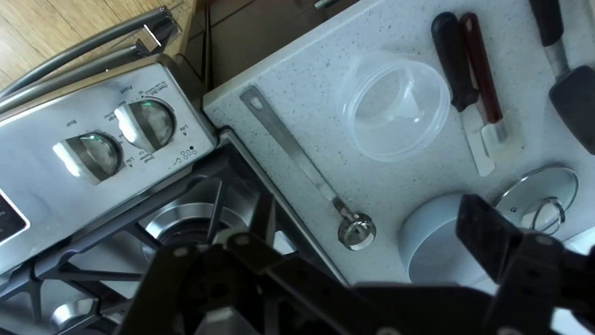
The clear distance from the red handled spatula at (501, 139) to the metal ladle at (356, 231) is 195 millimeters.
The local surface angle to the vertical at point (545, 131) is 90 deg.
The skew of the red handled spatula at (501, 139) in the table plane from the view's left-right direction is 54 deg.
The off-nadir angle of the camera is 36 deg.
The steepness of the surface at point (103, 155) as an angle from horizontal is 35 deg.
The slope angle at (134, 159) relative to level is 20 deg.
